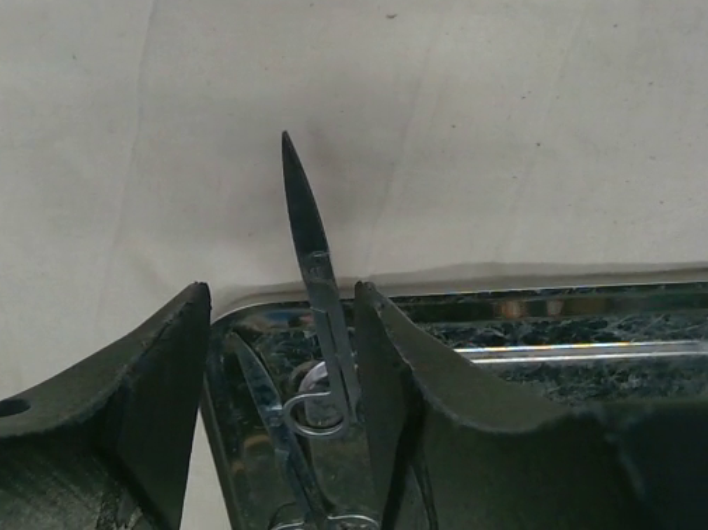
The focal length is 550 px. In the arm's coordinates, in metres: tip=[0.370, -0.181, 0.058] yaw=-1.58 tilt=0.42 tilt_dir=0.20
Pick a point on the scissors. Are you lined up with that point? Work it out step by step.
Scissors: at (311, 247)
Where the gripper would land: (297, 227)
Gap right in the image ≈ 0.005 m
Gap up in the image ≈ -0.007 m
Image right, in the arm's axes = (cos(yaw), sin(yaw)) = (cos(-1.58), sin(-1.58)) = (-0.009, -1.000)
Image up, in the arm's axes = (-sin(yaw), cos(yaw)) = (1.000, -0.009)
Move = gap right · image right + gap up · image up = 0.005 · (-0.009, -1.000) + (-0.007) · (1.000, -0.009) = (-0.007, -0.005) m
Goal = tip + move = (0.370, -0.181) + (-0.007, -0.005) = (0.363, -0.186) m
Distance to move = √((-0.007)² + (-0.005)²) = 0.009 m
Lined up (within 0.02 m)? 0.009 < 0.02, so yes
